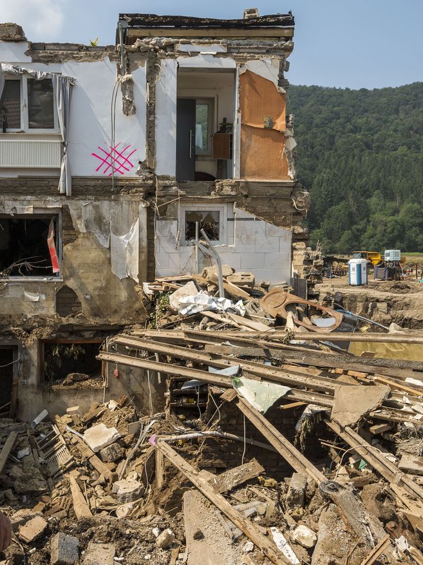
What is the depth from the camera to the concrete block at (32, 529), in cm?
501.2
